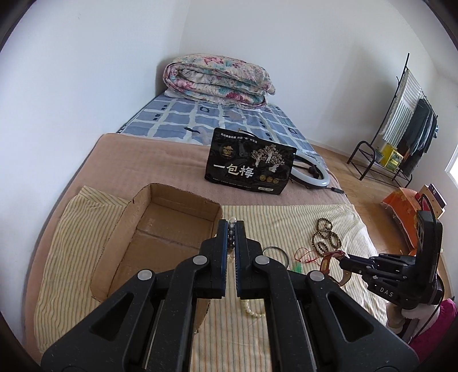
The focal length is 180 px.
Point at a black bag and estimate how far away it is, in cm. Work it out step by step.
Location: (242, 160)
Opposite edges: (209, 152), (290, 171)
Apparent size = √((290 - 209)² + (171 - 152)²) = 83 px
Real size ≈ 23.3 cm
Depth = focal length × real size / apparent size = 180 × 23.3 / 83 = 50.5 cm
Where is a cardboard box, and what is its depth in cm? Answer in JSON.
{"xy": [161, 229], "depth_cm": 33.4}
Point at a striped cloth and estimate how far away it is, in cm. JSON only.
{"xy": [88, 221], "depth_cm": 28.6}
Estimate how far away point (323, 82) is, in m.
1.423
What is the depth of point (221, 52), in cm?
124.3
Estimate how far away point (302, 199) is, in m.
0.542
